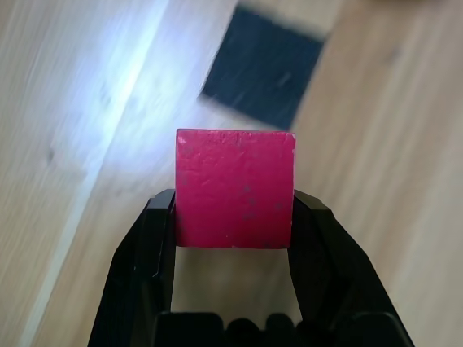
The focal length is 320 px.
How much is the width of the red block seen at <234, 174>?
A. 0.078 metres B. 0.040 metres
B
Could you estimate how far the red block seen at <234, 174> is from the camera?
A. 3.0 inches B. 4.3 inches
B
